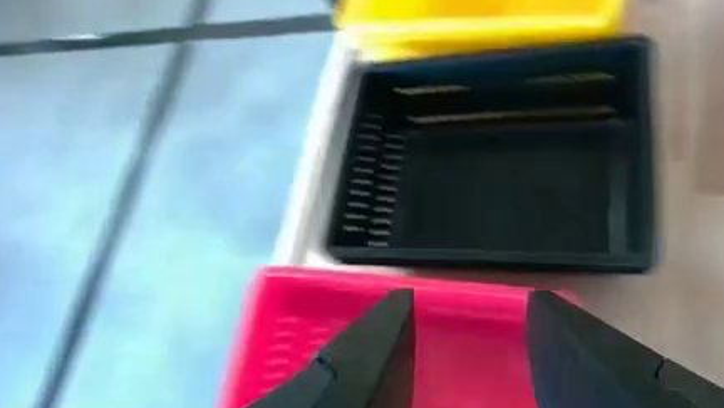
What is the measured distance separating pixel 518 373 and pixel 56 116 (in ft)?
7.658

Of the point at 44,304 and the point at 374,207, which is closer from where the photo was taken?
the point at 374,207

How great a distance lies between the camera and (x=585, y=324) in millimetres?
82

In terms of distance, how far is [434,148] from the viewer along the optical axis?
0.382m

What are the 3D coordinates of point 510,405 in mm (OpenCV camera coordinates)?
(79, 108, 279)

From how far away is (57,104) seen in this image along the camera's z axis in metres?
2.247

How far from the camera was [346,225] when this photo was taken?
33.1 cm

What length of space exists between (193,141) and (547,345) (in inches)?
73.47

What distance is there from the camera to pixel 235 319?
1.501 m

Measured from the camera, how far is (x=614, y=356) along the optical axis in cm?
7.0

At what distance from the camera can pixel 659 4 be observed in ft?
1.211

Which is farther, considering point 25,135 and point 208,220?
point 25,135

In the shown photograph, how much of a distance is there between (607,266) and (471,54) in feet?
0.472

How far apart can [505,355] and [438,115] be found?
0.166 m

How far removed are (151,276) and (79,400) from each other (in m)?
0.390

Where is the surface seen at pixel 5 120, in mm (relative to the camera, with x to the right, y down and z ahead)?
(-1403, -330, 2355)

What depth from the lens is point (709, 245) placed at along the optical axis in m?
0.293

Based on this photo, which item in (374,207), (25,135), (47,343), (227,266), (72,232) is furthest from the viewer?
(25,135)

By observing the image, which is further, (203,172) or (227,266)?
(203,172)

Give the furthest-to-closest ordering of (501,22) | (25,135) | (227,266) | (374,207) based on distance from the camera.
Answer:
1. (25,135)
2. (227,266)
3. (374,207)
4. (501,22)

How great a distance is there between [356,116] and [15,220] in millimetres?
2113

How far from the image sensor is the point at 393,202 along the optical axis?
36.9 cm

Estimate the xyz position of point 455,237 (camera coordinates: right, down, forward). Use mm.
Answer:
(62, 22, 352)
